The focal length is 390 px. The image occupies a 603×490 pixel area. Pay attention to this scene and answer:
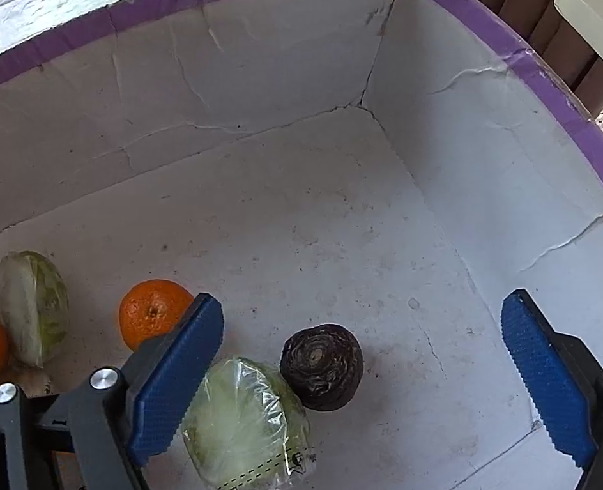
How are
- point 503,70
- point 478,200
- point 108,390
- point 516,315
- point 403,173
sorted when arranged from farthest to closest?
1. point 403,173
2. point 478,200
3. point 503,70
4. point 516,315
5. point 108,390

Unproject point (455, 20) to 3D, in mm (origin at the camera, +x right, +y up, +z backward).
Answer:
(69, 103, -150)

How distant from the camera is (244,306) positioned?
204 mm

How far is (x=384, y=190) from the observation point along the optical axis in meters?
0.23

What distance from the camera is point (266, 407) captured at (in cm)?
14.6

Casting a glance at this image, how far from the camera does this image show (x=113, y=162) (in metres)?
0.21

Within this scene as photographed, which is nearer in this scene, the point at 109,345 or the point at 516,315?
the point at 516,315

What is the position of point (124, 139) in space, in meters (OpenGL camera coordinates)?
(-0.100, 0.055, -0.199)

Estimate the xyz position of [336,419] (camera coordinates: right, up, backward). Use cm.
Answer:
(1.5, -8.8, -18.4)

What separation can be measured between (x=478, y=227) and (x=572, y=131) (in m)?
0.08

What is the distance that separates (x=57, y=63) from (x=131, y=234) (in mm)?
106

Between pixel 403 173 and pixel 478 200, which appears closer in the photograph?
pixel 478 200

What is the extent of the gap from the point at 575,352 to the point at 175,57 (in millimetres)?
191

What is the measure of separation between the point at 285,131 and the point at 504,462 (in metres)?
0.24

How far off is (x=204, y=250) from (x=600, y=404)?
0.636 ft

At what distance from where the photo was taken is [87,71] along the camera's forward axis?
0.15 metres

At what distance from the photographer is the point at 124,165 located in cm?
21.4

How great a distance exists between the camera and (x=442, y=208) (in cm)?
22.1

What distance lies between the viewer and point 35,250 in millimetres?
206

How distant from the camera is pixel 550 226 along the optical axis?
0.507 ft

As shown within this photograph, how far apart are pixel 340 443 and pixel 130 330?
11.3 centimetres

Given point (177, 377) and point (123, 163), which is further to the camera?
point (123, 163)

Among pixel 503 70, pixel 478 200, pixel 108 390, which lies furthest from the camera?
pixel 478 200
